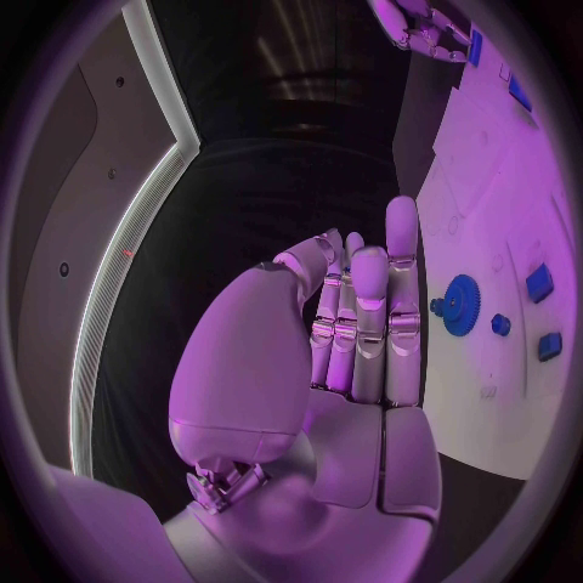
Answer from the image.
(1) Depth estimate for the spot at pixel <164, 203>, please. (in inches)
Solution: 41.2 inches
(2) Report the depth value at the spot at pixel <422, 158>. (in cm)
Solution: 23.8 centimeters
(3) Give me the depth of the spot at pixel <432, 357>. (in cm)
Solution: 18.8 centimeters
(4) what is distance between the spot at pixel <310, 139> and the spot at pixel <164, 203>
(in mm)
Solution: 1197 millimeters
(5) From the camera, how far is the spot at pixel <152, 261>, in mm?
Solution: 850 millimeters
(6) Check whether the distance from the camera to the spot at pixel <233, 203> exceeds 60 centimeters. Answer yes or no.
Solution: yes
